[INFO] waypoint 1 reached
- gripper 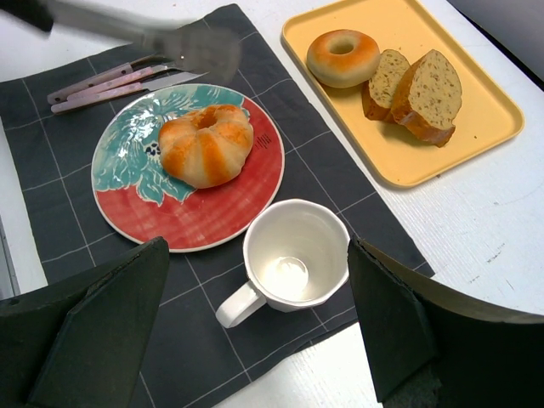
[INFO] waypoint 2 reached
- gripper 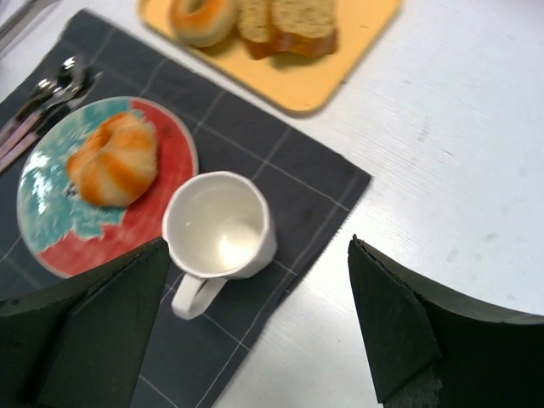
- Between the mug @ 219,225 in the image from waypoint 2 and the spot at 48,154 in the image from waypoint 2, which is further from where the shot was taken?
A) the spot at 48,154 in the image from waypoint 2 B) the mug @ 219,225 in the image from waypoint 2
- A
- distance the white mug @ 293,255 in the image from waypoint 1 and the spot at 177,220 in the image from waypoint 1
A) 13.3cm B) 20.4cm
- A
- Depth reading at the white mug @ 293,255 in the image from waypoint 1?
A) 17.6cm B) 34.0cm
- B
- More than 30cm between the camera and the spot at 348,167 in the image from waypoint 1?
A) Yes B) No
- A
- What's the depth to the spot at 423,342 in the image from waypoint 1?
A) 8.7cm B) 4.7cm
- A
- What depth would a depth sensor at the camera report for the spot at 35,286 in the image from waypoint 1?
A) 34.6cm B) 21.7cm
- A
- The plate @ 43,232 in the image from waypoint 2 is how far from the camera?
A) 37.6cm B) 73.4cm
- A
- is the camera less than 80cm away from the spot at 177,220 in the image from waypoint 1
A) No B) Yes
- B
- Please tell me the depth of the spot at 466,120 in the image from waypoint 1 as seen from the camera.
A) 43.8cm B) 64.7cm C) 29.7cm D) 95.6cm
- A
